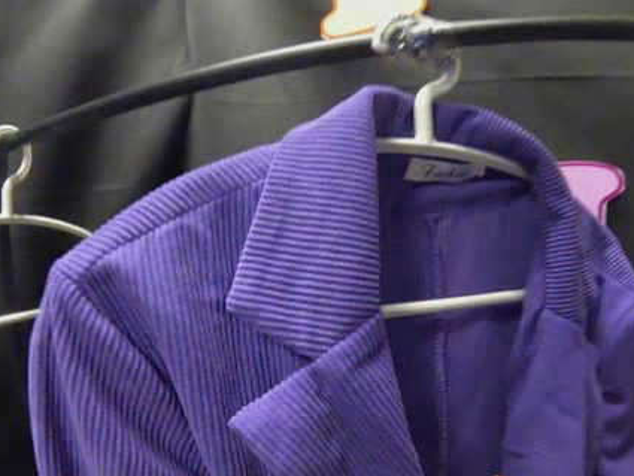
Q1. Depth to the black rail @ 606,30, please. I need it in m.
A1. approx. 0.211 m

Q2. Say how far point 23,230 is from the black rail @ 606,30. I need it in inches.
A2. approx. 23.3 in

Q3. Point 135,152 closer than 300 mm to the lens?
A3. no

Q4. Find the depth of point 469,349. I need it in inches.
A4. approx. 10.2 in

